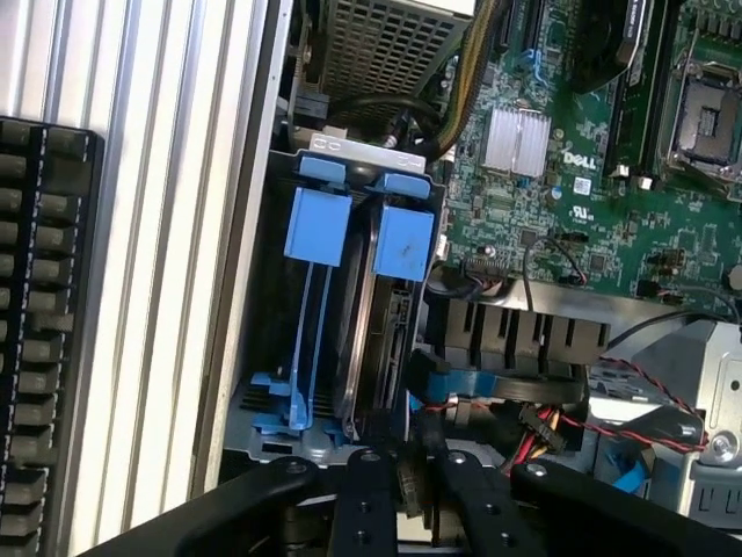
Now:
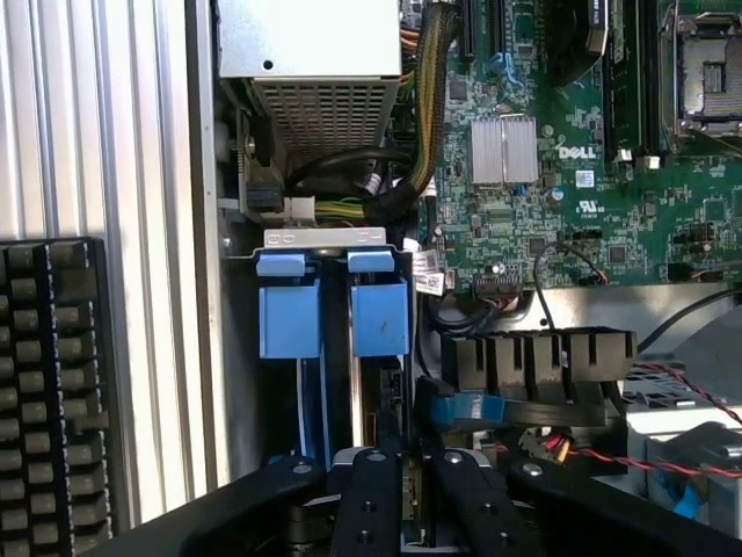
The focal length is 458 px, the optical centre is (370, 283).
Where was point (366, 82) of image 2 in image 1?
[438, 16]
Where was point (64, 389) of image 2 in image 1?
[32, 281]
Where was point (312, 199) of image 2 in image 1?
[344, 131]
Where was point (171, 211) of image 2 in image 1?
[180, 128]
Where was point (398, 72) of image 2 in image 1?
[470, 12]
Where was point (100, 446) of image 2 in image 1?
[59, 348]
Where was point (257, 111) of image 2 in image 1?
[319, 26]
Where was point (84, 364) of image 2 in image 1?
[61, 259]
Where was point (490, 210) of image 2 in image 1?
[493, 195]
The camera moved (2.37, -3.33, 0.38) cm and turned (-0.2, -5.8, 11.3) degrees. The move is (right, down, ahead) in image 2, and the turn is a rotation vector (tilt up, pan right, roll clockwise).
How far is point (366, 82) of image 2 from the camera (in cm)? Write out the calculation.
Same point in image 1: (438, 16)
Lens distortion: small
With the camera's turn undone = (438, 16) rotated by (0.2, 5.8, -11.3) degrees = (431, -3)
Shift in y = -3 - 82 = -85 px
Pixels from centre = -3 - 283 = -286 px
Depth = (focal length × move down - pixels from centre × move ahead) / shift = (458 × (-3.33) - (-286) × 0.38) / (-85) = (-1525.14 - (-108.68)) / (-85) = -1416.46 / (-85) = 16.7 cm
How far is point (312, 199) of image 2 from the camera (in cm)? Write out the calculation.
Same point in image 1: (344, 131)
Lens distortion: small
With the camera's turn undone = (344, 131) rotated by (0.2, 5.8, -11.3) degrees = (361, 133)
Shift in y = 133 - 199 = -66 px
Pixels from centre = 133 - 283 = -150 px
Depth = (focal length × move down - pixels from centre × move ahead) / shift = (458 × (-3.33) - (-150) × 0.38) / (-66) = (-1525.14 - (-57)) / (-66) = -1468.14 / (-66) = 22.2 cm
